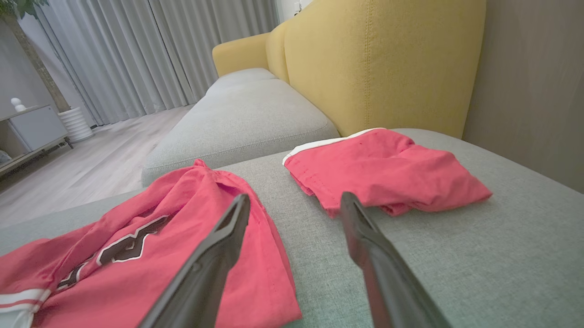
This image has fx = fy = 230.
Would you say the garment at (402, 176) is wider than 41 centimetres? no
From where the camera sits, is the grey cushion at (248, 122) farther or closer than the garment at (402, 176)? farther
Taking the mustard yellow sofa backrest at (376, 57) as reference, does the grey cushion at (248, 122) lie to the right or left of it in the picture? left
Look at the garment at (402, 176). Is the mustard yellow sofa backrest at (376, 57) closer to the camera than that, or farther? farther
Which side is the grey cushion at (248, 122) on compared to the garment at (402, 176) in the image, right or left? left
